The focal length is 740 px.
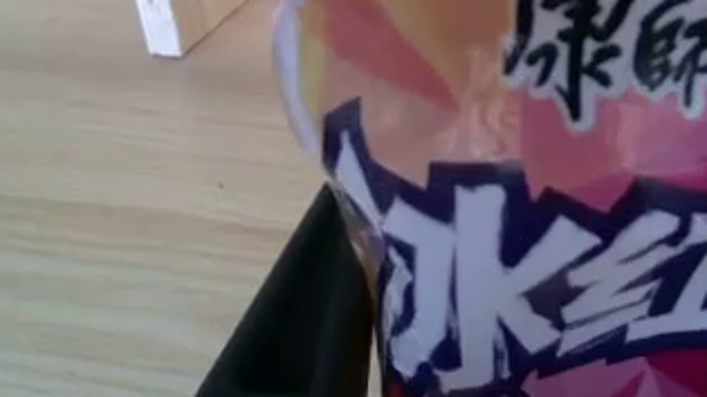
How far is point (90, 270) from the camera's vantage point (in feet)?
0.799

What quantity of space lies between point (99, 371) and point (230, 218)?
6.8 centimetres

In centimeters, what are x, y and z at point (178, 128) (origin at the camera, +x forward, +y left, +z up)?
(30.9, 6.8, 2.8)

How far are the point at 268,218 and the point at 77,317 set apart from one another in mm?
64

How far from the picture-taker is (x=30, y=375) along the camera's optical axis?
0.209m

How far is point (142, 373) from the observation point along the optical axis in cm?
20.5

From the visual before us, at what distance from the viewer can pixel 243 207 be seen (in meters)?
0.261

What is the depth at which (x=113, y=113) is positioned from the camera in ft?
1.076

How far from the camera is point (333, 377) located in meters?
0.085

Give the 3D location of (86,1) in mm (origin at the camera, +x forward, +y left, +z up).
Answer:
(445, 148, 112)

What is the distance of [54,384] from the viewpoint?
0.676 ft

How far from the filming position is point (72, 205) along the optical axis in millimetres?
274

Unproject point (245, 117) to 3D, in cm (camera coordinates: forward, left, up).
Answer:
(31.2, 4.2, 3.3)

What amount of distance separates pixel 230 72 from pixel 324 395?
0.281 meters

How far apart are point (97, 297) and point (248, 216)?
0.170 ft

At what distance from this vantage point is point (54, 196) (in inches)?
10.99

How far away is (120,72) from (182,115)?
0.192 feet
